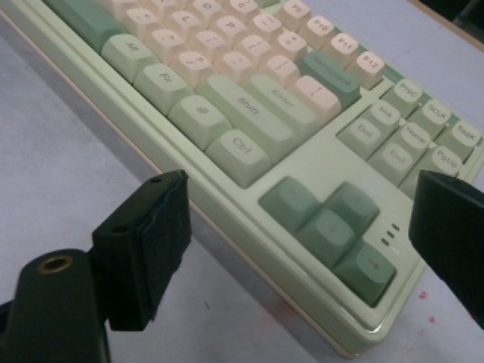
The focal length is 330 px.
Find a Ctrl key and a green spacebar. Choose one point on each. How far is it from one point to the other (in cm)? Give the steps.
Ctrl key: pixel (233, 152), depth ≈ 13.0 cm
Green spacebar: pixel (85, 24), depth ≈ 14.9 cm
Difference across the image ≈ 9.3 cm
Depth difference = 14.9 − 13.0 = 1.9 cm
Distance = √(difference across the image² + depth difference²) = √(9.3² + 1.9²) = 9.5 cm
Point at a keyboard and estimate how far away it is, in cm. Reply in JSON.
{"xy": [254, 102], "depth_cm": 14.8}
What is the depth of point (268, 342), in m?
0.120
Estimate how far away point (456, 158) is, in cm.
16.2
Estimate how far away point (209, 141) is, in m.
0.134
